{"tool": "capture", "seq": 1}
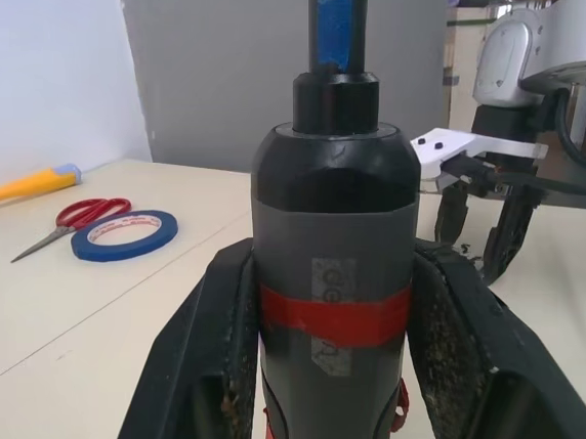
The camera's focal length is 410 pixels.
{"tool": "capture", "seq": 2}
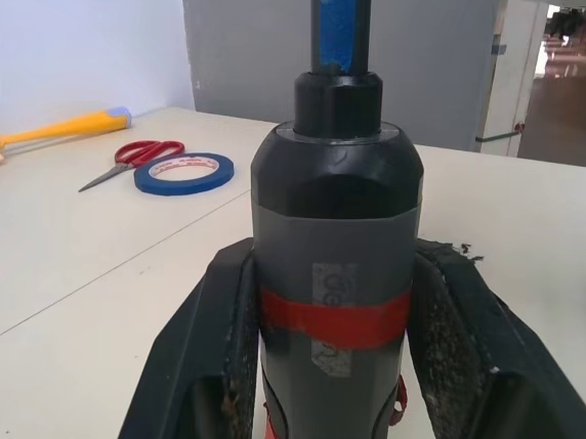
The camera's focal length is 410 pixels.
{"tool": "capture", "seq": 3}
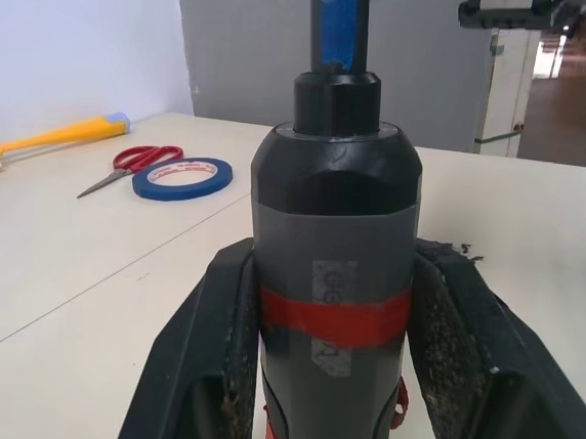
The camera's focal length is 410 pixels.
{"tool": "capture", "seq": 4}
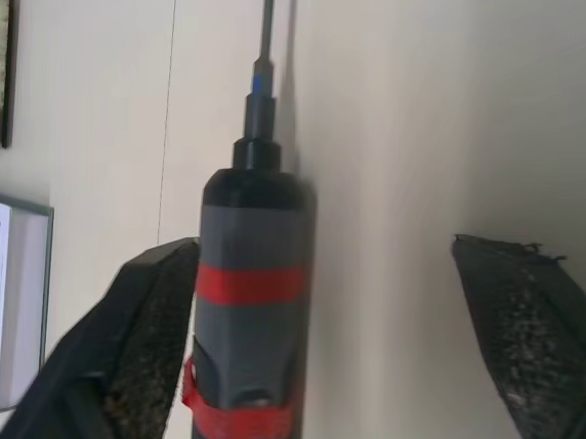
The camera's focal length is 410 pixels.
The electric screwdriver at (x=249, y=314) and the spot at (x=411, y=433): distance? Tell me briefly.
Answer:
approx 2.1 inches
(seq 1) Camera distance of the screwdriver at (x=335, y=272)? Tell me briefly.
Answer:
I'd say 2.8 inches.
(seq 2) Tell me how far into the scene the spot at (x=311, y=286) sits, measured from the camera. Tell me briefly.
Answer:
Looks like 2.8 inches.
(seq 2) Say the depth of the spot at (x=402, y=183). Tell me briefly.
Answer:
It's 2.7 inches away.
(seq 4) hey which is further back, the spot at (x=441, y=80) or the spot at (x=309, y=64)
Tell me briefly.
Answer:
The spot at (x=309, y=64), by depth.
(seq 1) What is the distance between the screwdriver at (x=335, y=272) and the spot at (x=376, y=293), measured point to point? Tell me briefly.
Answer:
Around 0.3 inches.
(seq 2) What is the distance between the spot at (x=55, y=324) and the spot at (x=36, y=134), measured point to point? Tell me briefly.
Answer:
Looks like 16.3 inches.
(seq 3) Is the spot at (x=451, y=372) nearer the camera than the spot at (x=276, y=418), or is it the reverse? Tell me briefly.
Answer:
I'd say the spot at (x=451, y=372).
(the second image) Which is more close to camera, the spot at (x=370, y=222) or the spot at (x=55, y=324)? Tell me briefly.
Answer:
the spot at (x=370, y=222)
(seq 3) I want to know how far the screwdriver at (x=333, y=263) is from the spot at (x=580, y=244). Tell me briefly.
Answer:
Somewhere around 12.3 inches.
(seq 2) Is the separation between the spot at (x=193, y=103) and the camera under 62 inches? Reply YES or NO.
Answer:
YES
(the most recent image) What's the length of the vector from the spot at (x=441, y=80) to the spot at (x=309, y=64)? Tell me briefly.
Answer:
My estimate is 1.8 inches.
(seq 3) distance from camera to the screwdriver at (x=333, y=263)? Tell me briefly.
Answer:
Close to 2.8 inches.
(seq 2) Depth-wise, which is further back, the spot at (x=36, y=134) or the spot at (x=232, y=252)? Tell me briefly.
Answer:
The spot at (x=36, y=134) sits farther back.
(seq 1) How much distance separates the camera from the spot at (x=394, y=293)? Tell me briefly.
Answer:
3.0 inches or so.
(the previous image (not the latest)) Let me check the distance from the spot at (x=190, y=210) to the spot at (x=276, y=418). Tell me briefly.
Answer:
Somewhere around 12.3 inches.
